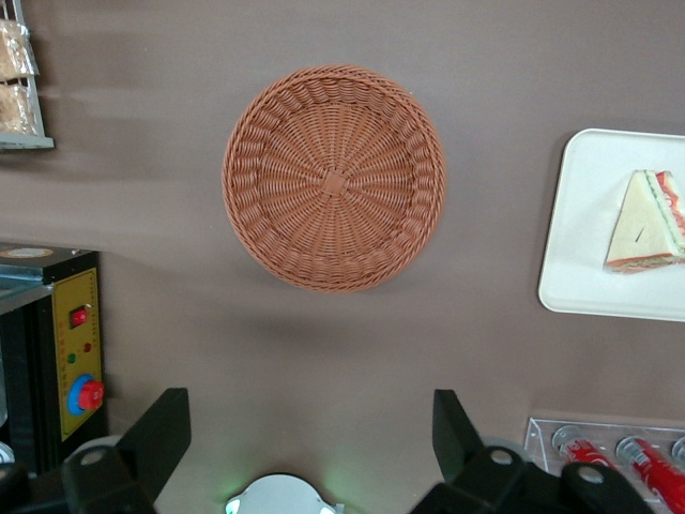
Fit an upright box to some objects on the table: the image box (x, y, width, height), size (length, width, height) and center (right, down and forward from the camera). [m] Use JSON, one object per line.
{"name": "round wicker basket", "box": [223, 65, 222, 226], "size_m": [0.283, 0.282, 0.059], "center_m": [-0.011, -0.100, 0.570]}

